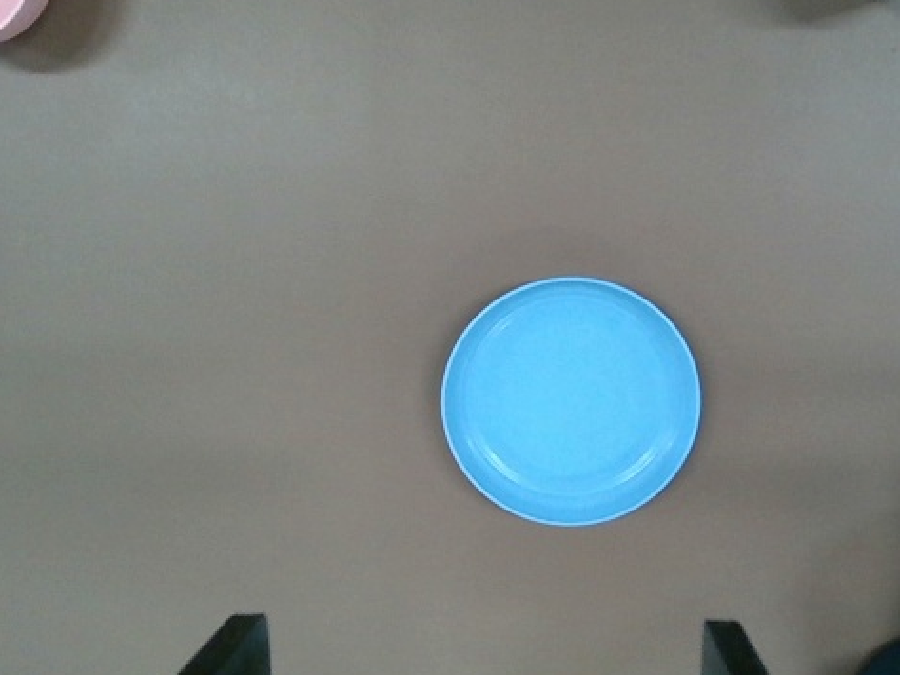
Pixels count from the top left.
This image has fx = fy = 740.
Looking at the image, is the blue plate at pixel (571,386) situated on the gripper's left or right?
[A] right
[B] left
A
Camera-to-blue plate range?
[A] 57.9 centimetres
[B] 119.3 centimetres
A
